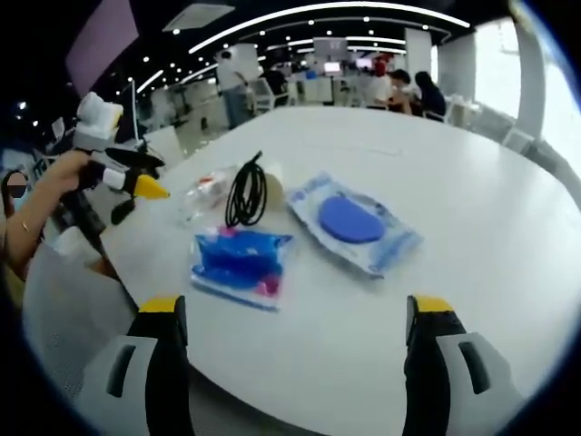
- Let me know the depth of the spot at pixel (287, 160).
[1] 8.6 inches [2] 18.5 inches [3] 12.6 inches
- [2] 18.5 inches
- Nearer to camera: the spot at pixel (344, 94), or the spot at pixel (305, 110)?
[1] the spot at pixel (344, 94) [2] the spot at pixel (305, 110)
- [2] the spot at pixel (305, 110)
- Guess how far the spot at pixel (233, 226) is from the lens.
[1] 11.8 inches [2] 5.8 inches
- [1] 11.8 inches
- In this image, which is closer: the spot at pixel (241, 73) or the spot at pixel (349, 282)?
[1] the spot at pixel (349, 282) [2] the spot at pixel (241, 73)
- [1] the spot at pixel (349, 282)
